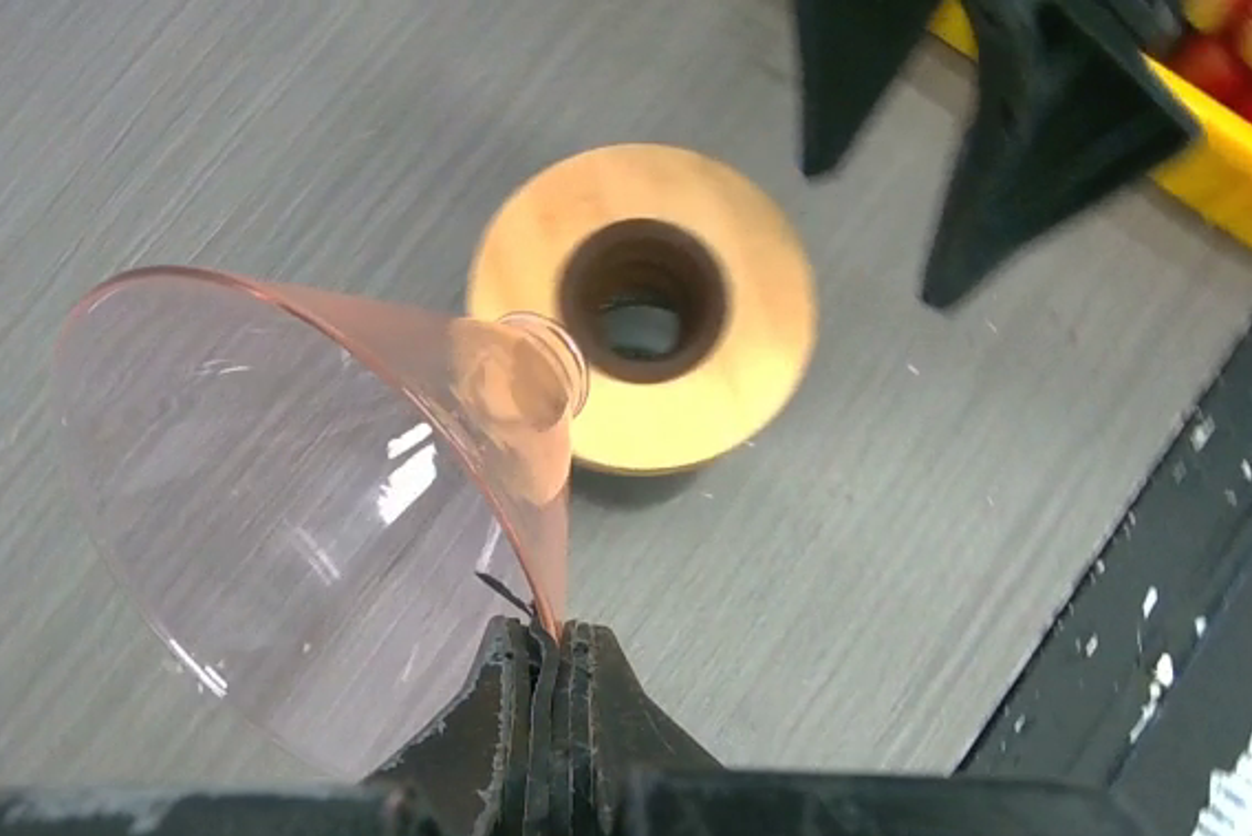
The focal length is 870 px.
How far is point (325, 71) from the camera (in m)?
0.468
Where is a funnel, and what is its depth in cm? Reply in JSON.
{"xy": [281, 583], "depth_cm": 19.2}
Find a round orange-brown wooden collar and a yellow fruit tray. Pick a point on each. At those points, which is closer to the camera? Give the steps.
Round orange-brown wooden collar: at (613, 221), depth: about 30.3 cm
Yellow fruit tray: at (1222, 177), depth: about 42.4 cm
Comparison: 30.3 < 42.4
Answer: round orange-brown wooden collar
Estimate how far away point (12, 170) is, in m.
0.457
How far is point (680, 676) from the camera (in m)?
0.419
